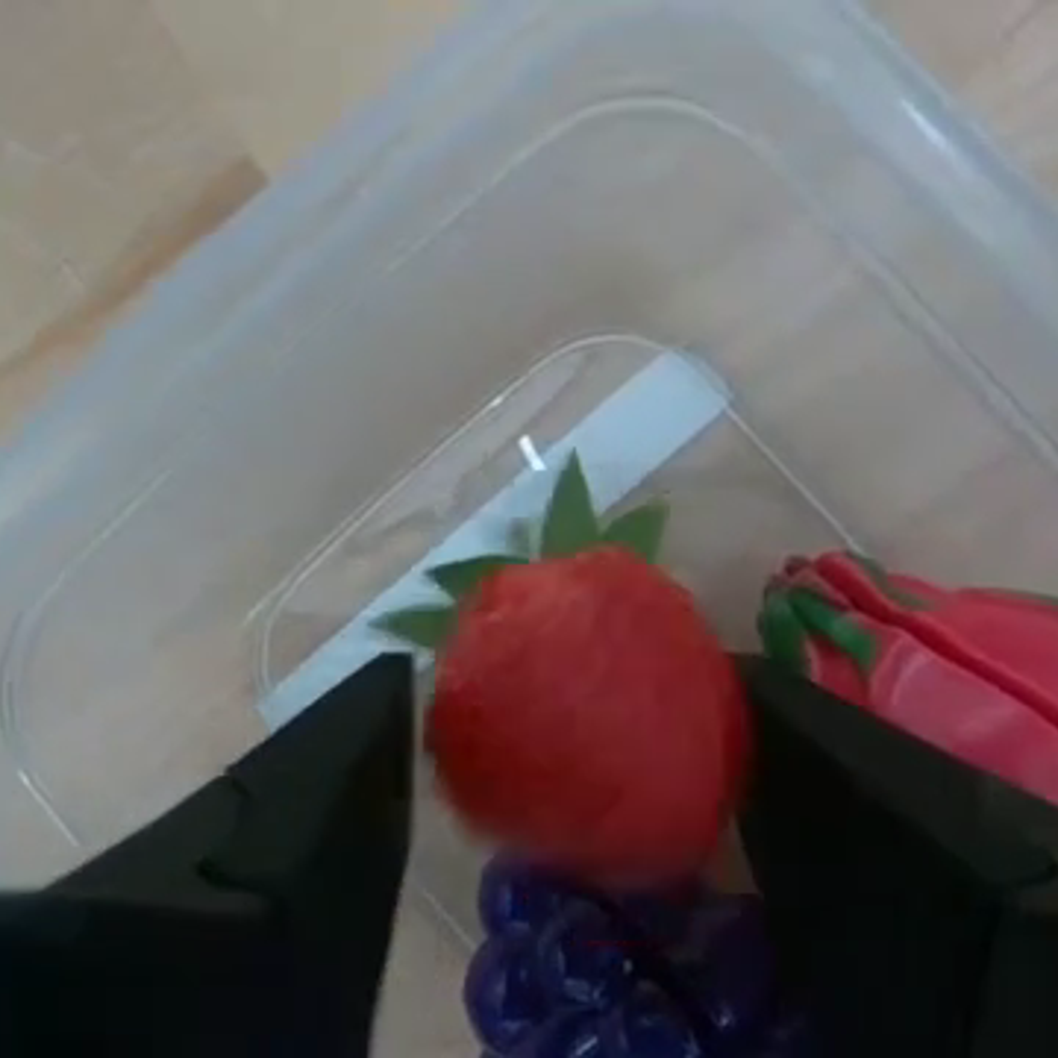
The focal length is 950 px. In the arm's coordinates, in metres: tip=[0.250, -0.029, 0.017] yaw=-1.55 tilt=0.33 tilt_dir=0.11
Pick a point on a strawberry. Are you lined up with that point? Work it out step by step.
Strawberry: pixel (589, 715)
Spot straight below the gripper: (577, 702)
Error right in the image ≈ -0.001 m
Error up in the image ≈ 0.005 m
Image right, in the arm's axes = (cos(yaw), sin(yaw)) = (cos(-1.55), sin(-1.55)) = (0.021, -1.000)
Image up, in the arm's axes = (-sin(yaw), cos(yaw)) = (1.000, 0.021)
Move = error right · image right + error up · image up = -0.001 · (0.021, -1.000) + 0.005 · (1.000, 0.021) = (0.005, 0.001) m
New position = tip + move = (0.250, -0.029) + (0.005, 0.001) = (0.255, -0.028) m
Distance to move = √(0.005² + 0.001²) = 0.005 m
Lined up (within 0.02 m)? 0.005 < 0.02, so yes
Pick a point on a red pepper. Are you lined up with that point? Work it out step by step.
Red pepper: pixel (1012, 706)
Spot straight below the gripper: (577, 702)
Error right in the image ≈ 0.045 m
Error up in the image ≈ 0.001 m
Image right, in the arm's axes = (cos(yaw), sin(yaw)) = (cos(-1.55), sin(-1.55)) = (0.021, -1.000)
Image up, in the arm's axes = (-sin(yaw), cos(yaw)) = (1.000, 0.021)
Move = error right · image right + error up · image up = 0.045 · (0.021, -1.000) + 0.001 · (1.000, 0.021) = (0.002, -0.045) m
New position = tip + move = (0.250, -0.029) + (0.002, -0.045) = (0.252, -0.074) m
Distance to move = √(0.002² + (-0.045)²) = 0.045 m
Lined up (within 0.02 m)? 0.045 ≥ 0.02, so no
